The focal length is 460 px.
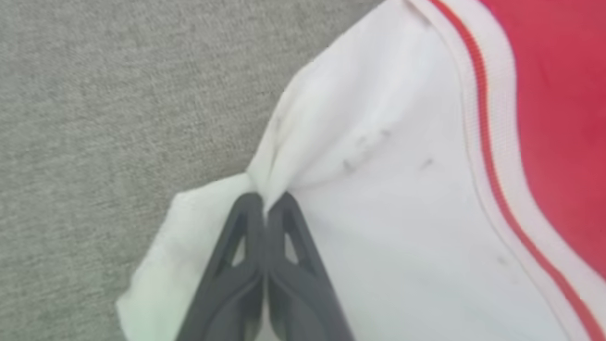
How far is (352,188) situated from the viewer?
123 millimetres

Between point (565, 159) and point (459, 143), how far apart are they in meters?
0.034

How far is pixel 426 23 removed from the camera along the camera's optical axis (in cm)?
13.8

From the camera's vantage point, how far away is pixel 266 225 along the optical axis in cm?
9.0

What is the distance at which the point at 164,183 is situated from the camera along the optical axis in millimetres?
129

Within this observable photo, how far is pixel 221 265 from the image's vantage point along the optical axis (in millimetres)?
81

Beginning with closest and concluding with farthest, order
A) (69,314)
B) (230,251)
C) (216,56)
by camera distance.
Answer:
(230,251) < (69,314) < (216,56)

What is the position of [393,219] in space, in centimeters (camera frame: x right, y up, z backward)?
(2.4, -1.3, -12.5)

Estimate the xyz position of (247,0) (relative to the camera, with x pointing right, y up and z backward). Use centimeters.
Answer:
(-1.8, 5.6, -14.8)

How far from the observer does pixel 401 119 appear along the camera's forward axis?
13.0 centimetres

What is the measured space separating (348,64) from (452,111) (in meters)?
0.034

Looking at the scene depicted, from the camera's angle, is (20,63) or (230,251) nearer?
(230,251)

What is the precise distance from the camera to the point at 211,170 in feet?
0.431

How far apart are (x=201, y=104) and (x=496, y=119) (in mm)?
87

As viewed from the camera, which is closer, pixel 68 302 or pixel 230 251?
pixel 230 251

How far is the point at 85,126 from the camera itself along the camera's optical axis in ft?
0.430

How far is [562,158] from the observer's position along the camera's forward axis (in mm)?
138

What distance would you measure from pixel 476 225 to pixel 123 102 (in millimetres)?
109

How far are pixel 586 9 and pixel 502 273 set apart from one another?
0.096 metres

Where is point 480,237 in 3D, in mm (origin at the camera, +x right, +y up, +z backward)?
(49, -19, -129)

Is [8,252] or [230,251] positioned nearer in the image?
[230,251]

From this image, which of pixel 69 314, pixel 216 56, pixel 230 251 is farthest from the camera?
pixel 216 56

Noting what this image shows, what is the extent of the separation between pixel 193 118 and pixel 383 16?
0.064m
